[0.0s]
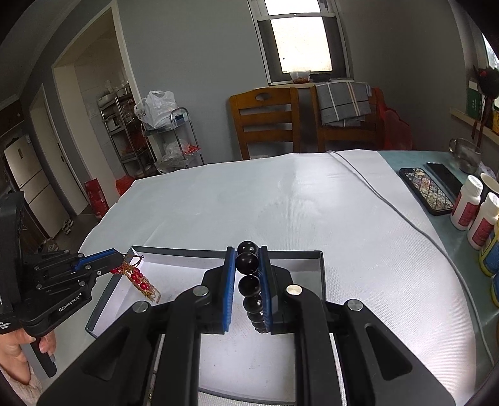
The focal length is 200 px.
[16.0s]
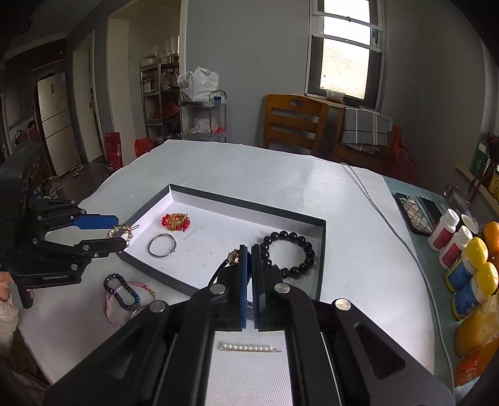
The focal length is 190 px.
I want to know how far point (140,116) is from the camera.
2.103m.
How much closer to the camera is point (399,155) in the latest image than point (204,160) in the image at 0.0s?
0.548m.
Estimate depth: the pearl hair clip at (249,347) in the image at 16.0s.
0.168m.
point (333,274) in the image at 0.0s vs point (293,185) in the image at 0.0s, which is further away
Point (293,185) in the image at 0.0s.
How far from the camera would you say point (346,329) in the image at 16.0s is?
0.051m.
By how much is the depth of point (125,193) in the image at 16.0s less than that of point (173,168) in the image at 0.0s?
0.772m.
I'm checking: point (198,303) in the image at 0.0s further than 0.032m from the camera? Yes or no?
Yes.
